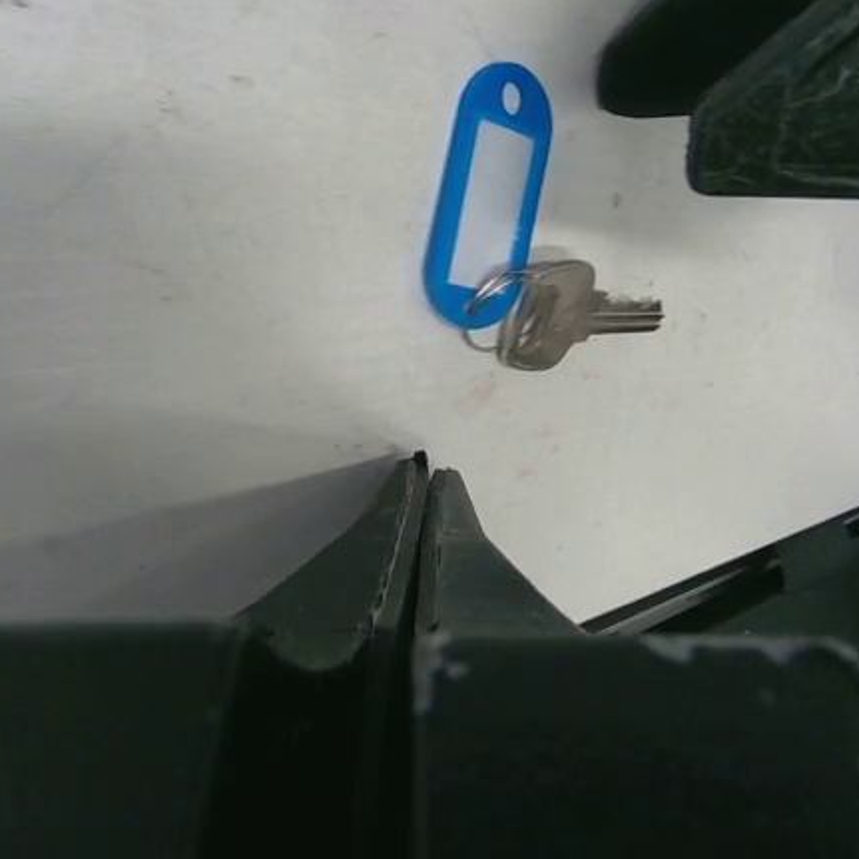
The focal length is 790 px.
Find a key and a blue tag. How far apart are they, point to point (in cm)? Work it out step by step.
Key: at (563, 309), depth ≈ 16.1 cm
Blue tag: at (487, 206), depth ≈ 14.6 cm
Offset across the image ≈ 2.4 cm
Depth offset = 16.1 - 14.6 = 1.5 cm
Total distance = √(offset across the image² + depth offset²) = √(2.4² + 1.5²) = 2.8 cm
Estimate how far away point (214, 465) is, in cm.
12.4
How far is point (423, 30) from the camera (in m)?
0.129
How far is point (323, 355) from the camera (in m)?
0.132
